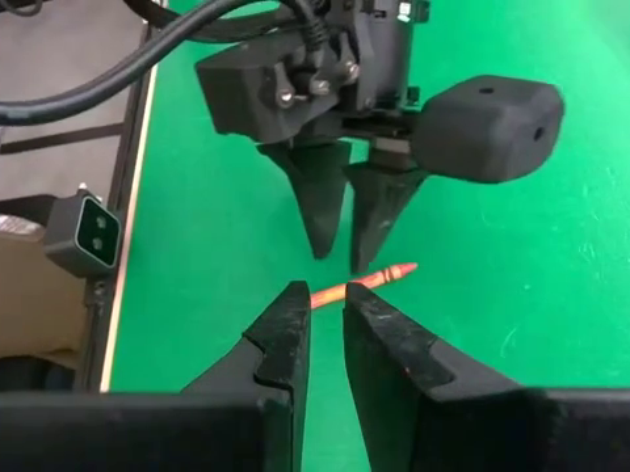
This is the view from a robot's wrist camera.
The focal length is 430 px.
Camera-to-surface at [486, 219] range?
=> 12 inches.
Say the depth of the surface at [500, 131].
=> 6 inches.
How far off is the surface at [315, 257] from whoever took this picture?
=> 11 inches.
